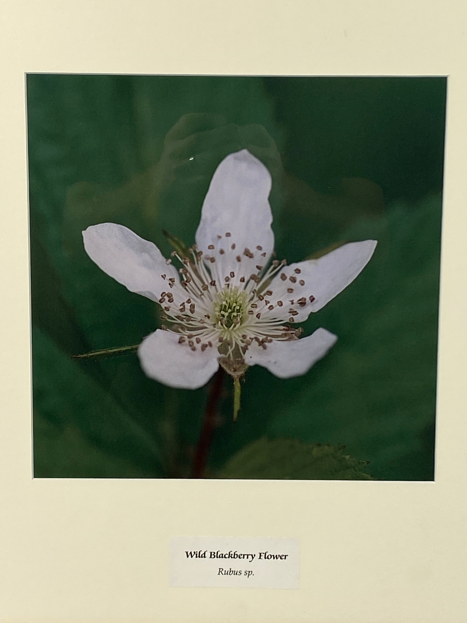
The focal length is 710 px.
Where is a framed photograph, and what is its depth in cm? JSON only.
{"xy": [231, 276], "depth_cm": 43.4}
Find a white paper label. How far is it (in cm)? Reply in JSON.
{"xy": [234, 562], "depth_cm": 44.6}
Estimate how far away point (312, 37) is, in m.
0.42
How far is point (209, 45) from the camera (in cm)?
42.2
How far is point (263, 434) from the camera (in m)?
0.44
